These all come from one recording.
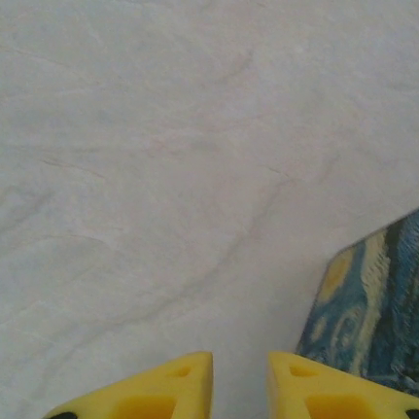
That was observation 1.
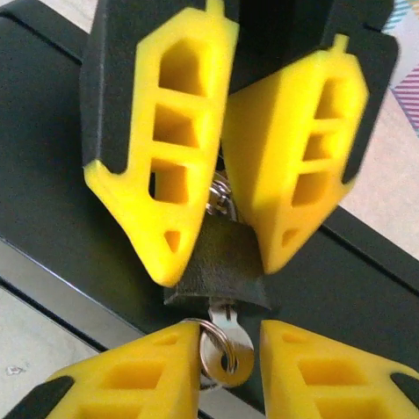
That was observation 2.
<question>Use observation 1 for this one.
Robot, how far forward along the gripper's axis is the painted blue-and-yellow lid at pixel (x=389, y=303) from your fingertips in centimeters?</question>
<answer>~9.5 cm</answer>
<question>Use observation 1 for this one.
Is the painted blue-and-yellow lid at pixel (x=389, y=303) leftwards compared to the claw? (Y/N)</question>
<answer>N</answer>
